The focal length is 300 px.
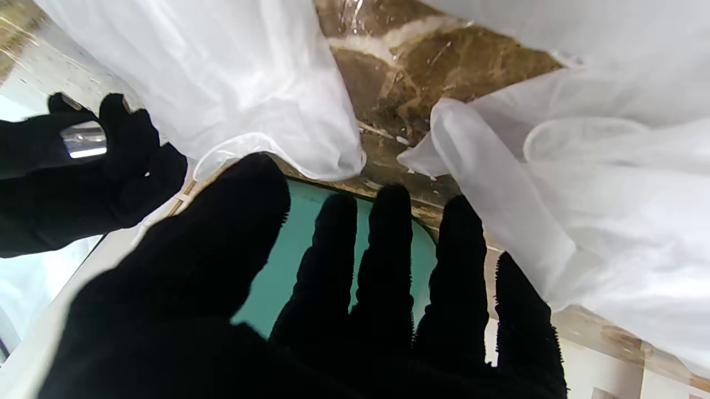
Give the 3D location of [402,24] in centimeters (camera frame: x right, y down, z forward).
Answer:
(1.3, -5.5, 9.2)

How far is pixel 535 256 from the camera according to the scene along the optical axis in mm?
96

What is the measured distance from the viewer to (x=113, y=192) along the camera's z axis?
6.55 inches

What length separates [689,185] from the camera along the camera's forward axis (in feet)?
0.246

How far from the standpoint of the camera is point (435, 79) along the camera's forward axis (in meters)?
0.105

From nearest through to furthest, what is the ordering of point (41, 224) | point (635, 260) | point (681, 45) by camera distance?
1. point (681, 45)
2. point (635, 260)
3. point (41, 224)

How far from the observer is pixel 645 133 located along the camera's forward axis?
0.249ft

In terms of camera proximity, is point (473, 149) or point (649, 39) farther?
point (473, 149)

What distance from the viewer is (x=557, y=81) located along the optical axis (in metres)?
0.083

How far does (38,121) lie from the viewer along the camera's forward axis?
128 mm

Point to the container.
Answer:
(278,266)

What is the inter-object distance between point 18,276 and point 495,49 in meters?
2.443

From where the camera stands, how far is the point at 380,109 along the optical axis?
13.3 centimetres

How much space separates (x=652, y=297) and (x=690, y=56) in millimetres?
65

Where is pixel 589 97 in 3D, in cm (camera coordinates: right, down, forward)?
(6.2, -2.9, 8.0)

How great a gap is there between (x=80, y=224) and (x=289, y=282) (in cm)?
12.2

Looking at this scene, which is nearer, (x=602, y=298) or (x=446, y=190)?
(x=602, y=298)

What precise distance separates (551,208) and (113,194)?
0.686ft

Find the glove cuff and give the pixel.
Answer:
(249, 83)
